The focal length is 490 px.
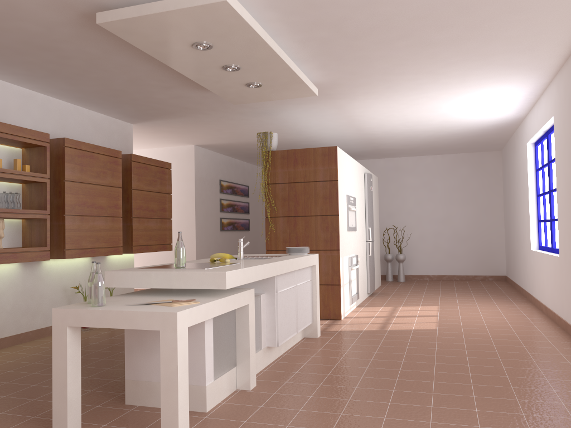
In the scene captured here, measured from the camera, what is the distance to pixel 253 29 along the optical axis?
3270 millimetres

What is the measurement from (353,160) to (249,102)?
216 cm

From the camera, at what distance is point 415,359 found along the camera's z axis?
3856 millimetres

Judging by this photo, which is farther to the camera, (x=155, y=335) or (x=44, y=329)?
(x=44, y=329)

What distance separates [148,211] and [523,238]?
17.5ft

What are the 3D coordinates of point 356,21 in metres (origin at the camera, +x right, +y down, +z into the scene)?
(0.50, -1.36, 3.50)

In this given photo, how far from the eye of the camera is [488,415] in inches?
105

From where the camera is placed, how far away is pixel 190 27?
3213mm

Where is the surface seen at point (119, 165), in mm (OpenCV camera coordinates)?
(-1910, -555, 5694)

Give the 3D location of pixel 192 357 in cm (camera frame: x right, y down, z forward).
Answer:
(-54, 83, 285)

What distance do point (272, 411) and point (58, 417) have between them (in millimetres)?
1130

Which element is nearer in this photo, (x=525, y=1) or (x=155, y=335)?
(x=155, y=335)

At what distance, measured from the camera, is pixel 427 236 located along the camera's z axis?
9.90 m

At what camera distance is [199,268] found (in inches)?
121

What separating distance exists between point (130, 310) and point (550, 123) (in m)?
4.94

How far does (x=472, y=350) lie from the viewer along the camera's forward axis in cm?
410

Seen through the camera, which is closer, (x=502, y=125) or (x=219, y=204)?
(x=502, y=125)

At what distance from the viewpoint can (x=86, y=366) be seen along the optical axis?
3.87 meters

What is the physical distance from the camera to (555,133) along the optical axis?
4.98m

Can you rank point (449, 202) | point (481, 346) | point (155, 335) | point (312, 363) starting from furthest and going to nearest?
point (449, 202), point (481, 346), point (312, 363), point (155, 335)

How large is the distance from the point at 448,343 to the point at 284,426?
91.4 inches

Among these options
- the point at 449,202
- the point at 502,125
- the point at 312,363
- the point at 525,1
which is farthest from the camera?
the point at 449,202

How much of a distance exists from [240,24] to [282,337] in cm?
229
